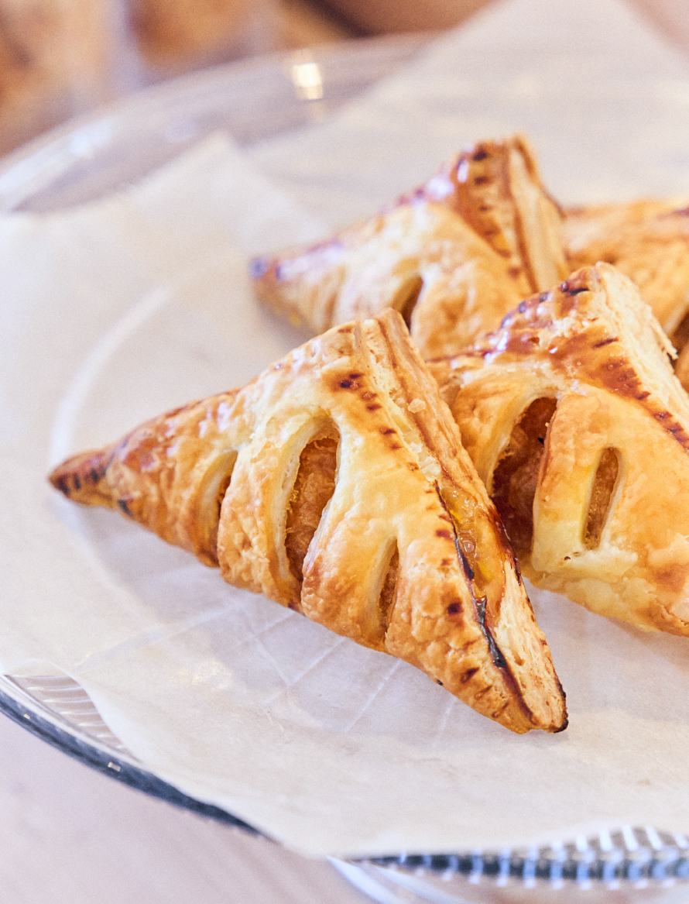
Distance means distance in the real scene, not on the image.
Query: For the log: distance between point [422, 273] and point [378, 591]? Roughly is fine. Answer in a sentence.
Result: That's roughly 4 inches.
Query: Estimate, in the real 3D scene, the distance from point [70, 675] to the triangular puff pastry located at [343, 513]. Roughly is fine. Tell me briefly.
Result: Looks like 3 inches.
Query: please estimate depth for the triangular puff pastry located at [343, 513]
Roughly is fine. Answer in a sentence.
Result: That's 10 inches.
Query: Please report the distance between the lens and point [378, 591]. Roughly is fine. Tell me briefly.
Result: About 10 inches from the camera.
Query: Tell me if point [70, 675] is nearer to the camera than 20 inches.
Result: Yep
Query: Estimate depth: point [57, 775]. Roughly is fine. Tell me briefly.
Result: About 11 inches.
Query: How much distance separates the camera from point [422, 273]? Roughly is fine. Tell me briefly.
Result: Estimated at 12 inches.
